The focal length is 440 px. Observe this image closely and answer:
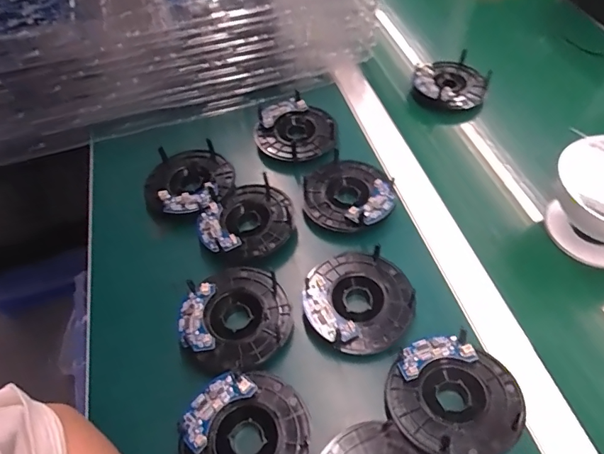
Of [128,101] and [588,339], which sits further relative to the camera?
[128,101]

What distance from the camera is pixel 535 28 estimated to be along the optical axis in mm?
792

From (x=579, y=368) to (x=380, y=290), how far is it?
0.237m

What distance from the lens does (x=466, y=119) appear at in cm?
60.4

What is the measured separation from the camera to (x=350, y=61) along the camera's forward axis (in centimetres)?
61.6

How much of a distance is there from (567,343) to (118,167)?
576 mm

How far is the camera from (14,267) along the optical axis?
1.009 m

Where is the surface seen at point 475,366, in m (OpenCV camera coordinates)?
(0.144, 0.116, 0.363)

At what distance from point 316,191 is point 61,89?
1.078 feet

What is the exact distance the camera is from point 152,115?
0.569m

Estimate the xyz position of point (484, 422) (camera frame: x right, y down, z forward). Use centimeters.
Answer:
(13.7, 14.7, 32.8)

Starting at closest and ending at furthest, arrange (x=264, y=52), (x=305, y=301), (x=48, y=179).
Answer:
(x=305, y=301) < (x=264, y=52) < (x=48, y=179)

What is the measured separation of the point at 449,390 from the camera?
0.363m

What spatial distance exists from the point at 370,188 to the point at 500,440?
269mm

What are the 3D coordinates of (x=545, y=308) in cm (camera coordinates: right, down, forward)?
(27.8, 9.3, 49.7)

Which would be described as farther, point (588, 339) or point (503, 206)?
point (503, 206)

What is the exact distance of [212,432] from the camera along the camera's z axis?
33.8 cm

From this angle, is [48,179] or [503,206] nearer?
[503,206]

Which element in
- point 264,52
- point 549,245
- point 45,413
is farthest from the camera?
point 264,52

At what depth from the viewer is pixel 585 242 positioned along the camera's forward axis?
1.488ft

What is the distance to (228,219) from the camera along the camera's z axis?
47.7cm

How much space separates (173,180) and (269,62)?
205mm

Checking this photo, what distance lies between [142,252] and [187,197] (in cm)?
7.7
